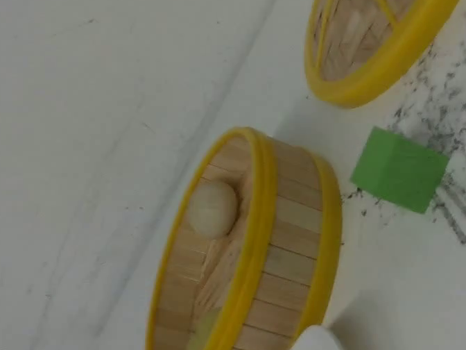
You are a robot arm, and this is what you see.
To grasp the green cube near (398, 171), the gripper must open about 0.044 meters.
